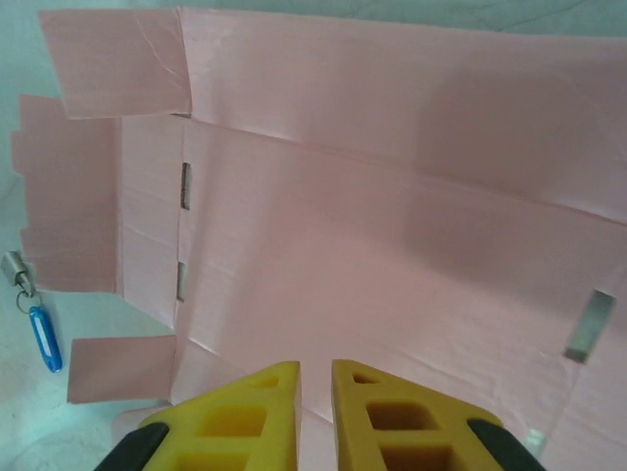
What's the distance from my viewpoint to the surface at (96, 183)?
approximately 189 millimeters
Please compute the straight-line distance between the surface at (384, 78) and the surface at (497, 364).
approximately 91 millimeters
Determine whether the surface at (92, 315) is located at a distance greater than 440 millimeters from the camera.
nope
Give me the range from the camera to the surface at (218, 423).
approximately 72 millimeters
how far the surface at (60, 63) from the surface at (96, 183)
approximately 64 millimeters
